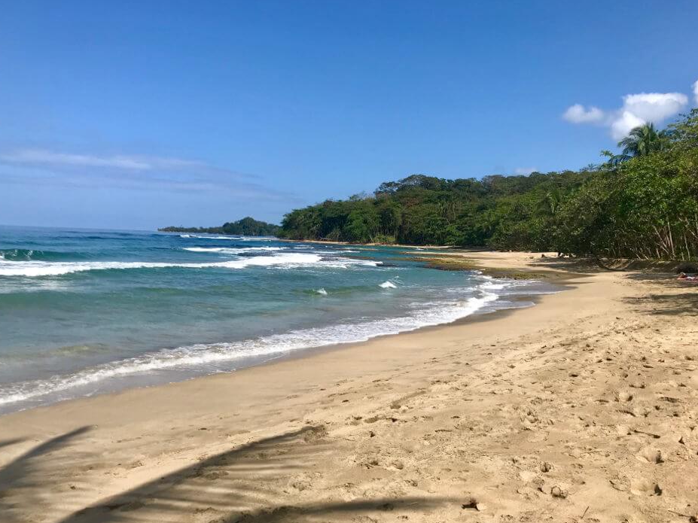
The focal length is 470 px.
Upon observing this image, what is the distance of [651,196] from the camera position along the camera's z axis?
76.1 ft

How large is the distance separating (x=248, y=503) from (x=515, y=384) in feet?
12.3

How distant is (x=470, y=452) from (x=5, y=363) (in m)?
8.10

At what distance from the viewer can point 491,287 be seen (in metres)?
22.7

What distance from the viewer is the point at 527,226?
62256mm

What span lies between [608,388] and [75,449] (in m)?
5.64

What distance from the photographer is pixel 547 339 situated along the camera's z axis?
31.0 feet

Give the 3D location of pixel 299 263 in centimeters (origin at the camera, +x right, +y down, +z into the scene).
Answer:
(-410, 21, 3825)

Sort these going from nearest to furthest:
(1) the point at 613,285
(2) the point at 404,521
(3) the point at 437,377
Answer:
1. (2) the point at 404,521
2. (3) the point at 437,377
3. (1) the point at 613,285

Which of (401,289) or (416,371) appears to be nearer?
(416,371)

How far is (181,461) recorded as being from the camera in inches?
158

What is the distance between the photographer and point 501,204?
80.2 m

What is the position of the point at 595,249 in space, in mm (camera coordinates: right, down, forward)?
(18560, -880, 35341)

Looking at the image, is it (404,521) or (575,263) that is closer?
(404,521)

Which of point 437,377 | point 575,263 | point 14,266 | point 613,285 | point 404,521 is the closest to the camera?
point 404,521

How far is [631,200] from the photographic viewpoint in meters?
25.2

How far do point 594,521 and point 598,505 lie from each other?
195 millimetres

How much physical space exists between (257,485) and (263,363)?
516 cm

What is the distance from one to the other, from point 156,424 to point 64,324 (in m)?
7.79

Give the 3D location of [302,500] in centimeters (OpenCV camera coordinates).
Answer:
(-31, 160, 310)

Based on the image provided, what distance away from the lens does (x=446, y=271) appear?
32.5 m

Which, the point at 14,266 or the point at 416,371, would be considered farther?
the point at 14,266

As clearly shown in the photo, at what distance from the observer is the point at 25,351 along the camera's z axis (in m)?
8.78
